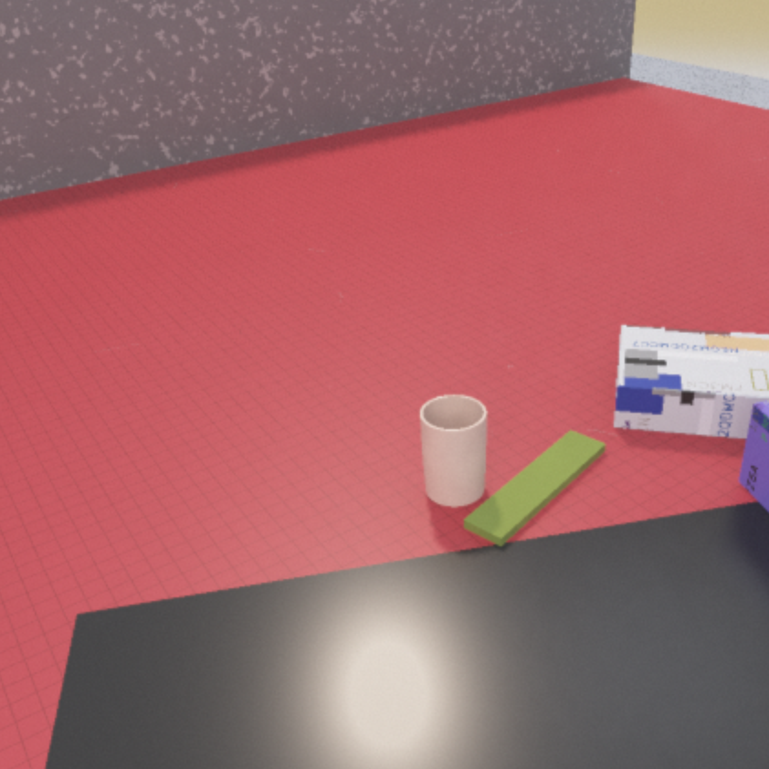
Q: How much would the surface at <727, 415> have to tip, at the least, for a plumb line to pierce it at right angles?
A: About 90 deg
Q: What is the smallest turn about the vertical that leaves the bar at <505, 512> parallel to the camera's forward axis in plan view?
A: About 45 deg
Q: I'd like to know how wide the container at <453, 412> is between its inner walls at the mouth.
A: About 3.0 cm
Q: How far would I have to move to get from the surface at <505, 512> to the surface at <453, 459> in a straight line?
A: About 3.6 cm
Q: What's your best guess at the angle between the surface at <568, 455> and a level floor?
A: About 0 deg
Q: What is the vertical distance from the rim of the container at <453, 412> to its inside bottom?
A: About 4.1 cm
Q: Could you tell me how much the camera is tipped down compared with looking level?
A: About 31 deg
